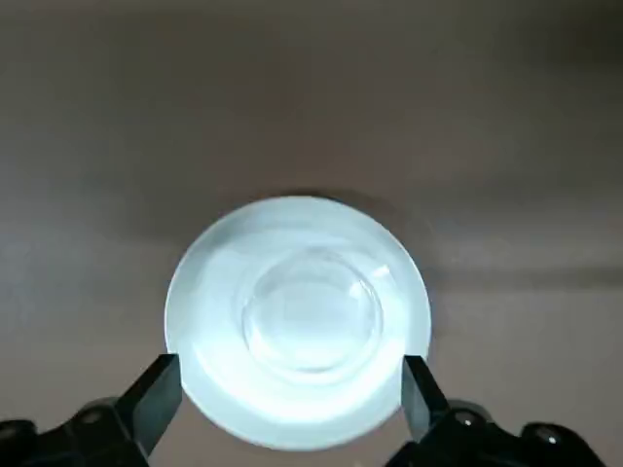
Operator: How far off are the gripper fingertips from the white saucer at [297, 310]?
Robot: 12.4 cm.
